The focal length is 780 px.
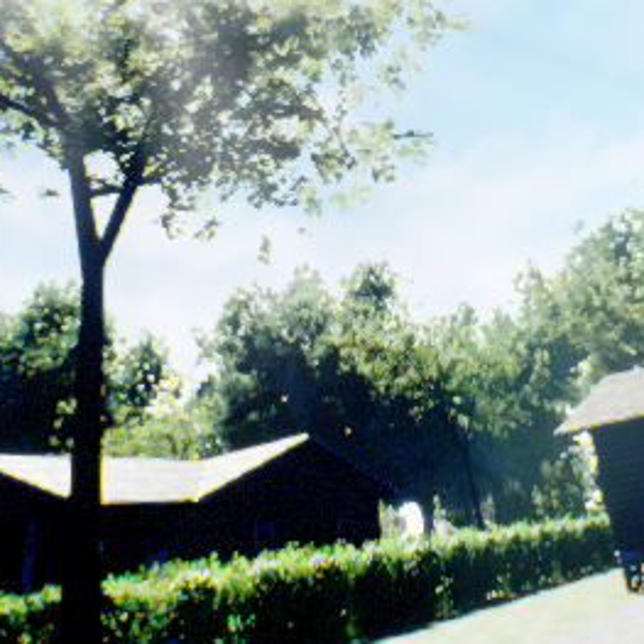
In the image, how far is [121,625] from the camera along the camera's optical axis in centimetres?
1870

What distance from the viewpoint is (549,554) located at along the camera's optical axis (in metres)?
36.5

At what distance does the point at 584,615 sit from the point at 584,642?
16.2ft

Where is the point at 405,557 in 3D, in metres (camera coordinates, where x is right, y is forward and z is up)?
(2.91, 27.55, -7.21)

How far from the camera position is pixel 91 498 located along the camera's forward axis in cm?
1641

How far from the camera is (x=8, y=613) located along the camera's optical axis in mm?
16905

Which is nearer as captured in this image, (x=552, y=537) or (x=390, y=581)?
(x=390, y=581)

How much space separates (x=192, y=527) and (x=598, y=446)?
13.9 m

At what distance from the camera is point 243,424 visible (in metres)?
84.6

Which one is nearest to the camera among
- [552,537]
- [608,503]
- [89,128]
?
[89,128]

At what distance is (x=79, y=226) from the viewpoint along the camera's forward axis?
18624mm

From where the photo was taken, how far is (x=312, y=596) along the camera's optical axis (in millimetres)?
23936

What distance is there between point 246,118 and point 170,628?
13.6 m

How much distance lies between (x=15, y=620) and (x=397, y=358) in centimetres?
5528

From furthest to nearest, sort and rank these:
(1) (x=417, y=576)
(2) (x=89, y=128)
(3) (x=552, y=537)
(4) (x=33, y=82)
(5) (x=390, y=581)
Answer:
(3) (x=552, y=537)
(1) (x=417, y=576)
(5) (x=390, y=581)
(4) (x=33, y=82)
(2) (x=89, y=128)

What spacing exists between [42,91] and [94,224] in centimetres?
642

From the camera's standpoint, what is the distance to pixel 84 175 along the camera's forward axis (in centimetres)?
1950

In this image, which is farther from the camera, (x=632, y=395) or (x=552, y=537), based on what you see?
(x=552, y=537)

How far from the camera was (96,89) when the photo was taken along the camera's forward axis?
78.0 ft

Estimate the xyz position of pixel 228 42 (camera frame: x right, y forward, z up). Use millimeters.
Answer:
(-1895, 15550, 5776)

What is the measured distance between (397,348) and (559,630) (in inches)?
2064

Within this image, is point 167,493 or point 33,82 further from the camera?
point 167,493

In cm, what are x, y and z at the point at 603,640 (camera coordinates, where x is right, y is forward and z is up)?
(517, 1517, -550)
